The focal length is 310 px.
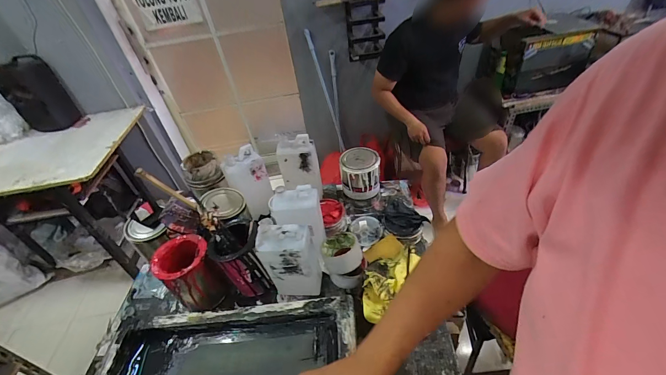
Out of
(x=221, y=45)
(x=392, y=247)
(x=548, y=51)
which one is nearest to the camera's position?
(x=392, y=247)

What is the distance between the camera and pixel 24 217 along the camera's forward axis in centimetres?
152.5

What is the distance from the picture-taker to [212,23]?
2.194 m

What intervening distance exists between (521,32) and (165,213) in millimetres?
2424

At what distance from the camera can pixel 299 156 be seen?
79.6 centimetres

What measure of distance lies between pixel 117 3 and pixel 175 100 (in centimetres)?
66.5

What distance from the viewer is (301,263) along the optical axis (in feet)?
1.934

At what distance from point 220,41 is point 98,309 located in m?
1.972

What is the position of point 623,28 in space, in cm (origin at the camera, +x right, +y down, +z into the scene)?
(181.1, -99.2, 192.3)

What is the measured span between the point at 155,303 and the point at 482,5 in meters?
1.632

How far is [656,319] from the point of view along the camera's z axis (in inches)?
7.30

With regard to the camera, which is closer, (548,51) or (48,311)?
(48,311)

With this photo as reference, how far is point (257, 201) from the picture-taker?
2.756 feet

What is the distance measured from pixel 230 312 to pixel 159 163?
73.70 inches

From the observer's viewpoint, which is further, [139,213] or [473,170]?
[473,170]

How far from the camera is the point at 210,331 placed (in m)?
0.654

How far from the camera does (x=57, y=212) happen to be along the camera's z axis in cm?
146.2

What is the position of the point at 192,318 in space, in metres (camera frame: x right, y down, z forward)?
(-0.294, 0.273, 0.643)

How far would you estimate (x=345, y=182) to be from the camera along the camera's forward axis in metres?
0.854

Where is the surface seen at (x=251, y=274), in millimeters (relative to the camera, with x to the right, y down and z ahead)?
(-172, 183, 647)

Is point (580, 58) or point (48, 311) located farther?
point (580, 58)

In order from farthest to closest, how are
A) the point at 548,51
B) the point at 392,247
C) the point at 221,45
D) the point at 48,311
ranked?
1. the point at 221,45
2. the point at 548,51
3. the point at 48,311
4. the point at 392,247

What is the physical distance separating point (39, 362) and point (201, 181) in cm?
154.1
